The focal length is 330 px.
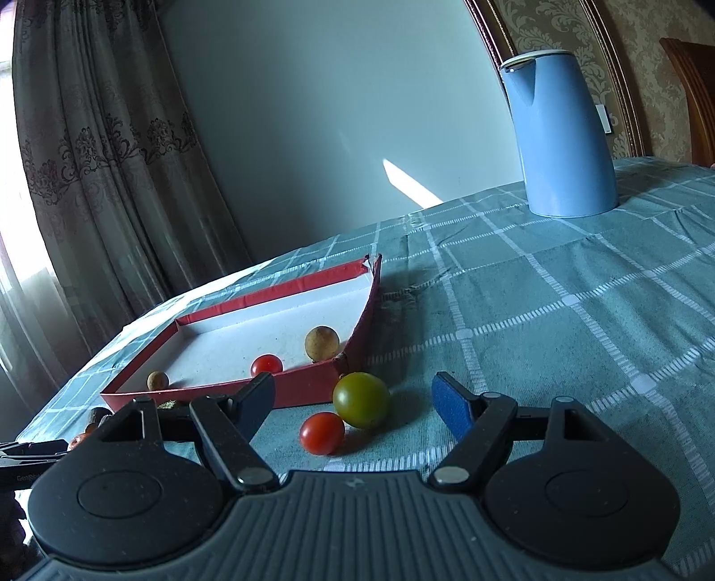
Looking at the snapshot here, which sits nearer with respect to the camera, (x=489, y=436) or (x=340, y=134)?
(x=489, y=436)

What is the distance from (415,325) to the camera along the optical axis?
0.279 meters

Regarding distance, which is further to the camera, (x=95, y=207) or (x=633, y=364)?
(x=95, y=207)

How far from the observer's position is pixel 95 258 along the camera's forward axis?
87.4cm

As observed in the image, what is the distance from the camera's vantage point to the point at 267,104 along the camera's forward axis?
1128 millimetres

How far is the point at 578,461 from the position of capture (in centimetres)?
5.2

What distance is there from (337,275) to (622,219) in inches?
14.28

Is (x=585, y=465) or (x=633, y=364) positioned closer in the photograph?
(x=585, y=465)

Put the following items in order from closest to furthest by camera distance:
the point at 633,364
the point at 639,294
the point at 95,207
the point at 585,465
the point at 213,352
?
the point at 585,465 < the point at 633,364 < the point at 639,294 < the point at 213,352 < the point at 95,207

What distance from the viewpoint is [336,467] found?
17.1cm

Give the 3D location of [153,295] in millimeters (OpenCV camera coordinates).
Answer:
(-690, -7, 1005)

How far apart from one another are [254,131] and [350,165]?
17.36 inches

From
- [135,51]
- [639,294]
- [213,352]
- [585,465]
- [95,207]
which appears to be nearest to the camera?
[585,465]

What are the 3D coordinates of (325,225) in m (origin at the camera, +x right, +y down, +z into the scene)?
(-0.114, -0.283, 1.295)

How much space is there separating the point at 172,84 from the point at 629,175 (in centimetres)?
170.9

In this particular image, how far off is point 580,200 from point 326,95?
0.998 metres

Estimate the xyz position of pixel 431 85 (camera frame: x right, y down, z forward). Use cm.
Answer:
(25.1, -68.6, 90.3)

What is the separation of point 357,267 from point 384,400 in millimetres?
217

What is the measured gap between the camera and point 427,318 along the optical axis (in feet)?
0.914

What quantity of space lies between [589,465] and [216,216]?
5.074ft

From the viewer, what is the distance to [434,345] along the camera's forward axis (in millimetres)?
241

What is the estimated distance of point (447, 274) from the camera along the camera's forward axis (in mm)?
340

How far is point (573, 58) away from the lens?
0.930 ft
